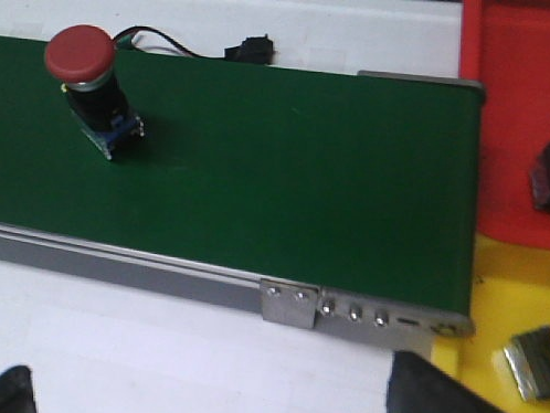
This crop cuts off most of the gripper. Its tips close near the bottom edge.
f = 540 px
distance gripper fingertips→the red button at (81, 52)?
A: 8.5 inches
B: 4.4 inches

A

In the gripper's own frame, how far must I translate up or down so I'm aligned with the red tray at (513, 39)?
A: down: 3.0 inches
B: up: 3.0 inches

B

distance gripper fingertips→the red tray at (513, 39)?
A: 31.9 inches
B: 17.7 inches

B

